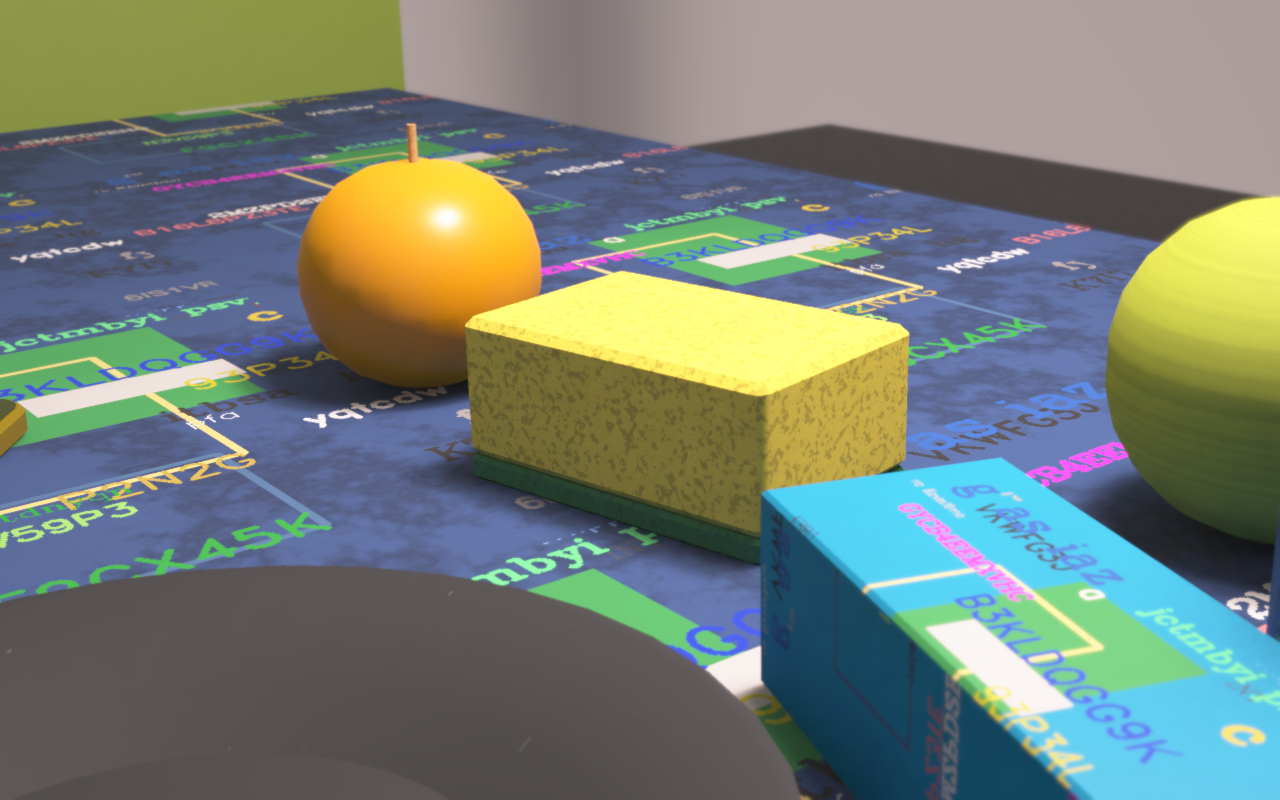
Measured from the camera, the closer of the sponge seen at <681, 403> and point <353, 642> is point <353, 642>.
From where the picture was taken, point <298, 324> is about 528 millimetres away.
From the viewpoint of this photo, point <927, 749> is 232 millimetres away.
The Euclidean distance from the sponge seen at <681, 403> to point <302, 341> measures 199 millimetres.
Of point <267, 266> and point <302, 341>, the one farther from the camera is point <267, 266>.
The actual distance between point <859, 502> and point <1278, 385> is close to 92 millimetres.
